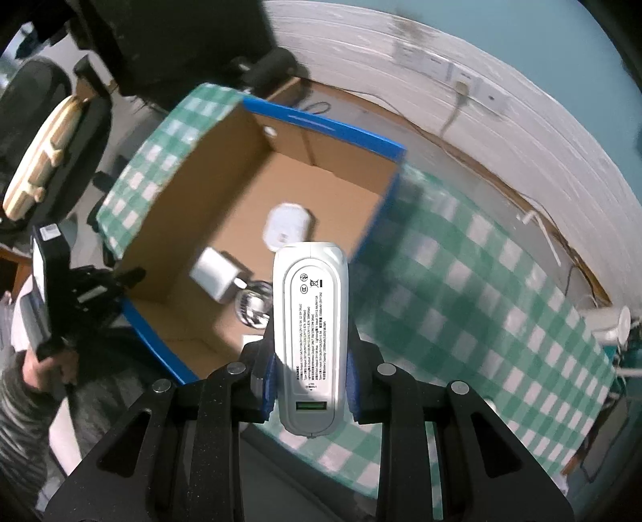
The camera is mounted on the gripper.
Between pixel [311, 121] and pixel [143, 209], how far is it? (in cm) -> Roughly 37.1 cm in a straight line.
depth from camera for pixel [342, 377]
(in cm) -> Roughly 8.8 cm from the viewpoint.
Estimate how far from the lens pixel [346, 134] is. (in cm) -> Depth: 24.0 cm.
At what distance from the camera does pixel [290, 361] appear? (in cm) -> It's roughly 8.6 cm from the lens.
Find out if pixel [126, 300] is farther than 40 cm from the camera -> No.
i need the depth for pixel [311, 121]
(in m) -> Somewhere near 0.248 m.
